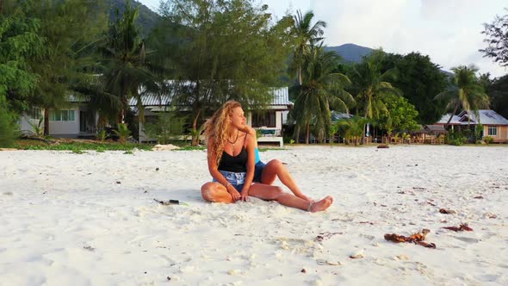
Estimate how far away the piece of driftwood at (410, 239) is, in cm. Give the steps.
Edges: (383, 235), (435, 244)
Real size ≈ 40.2 cm
Size in pixels = √((435 − 383)² + (244 − 235)²) = 53 px
Focal length ≈ 410 px
Distance = focal length × real size / size in pixels = 410 × 40.2 / 53 = 311.0 cm
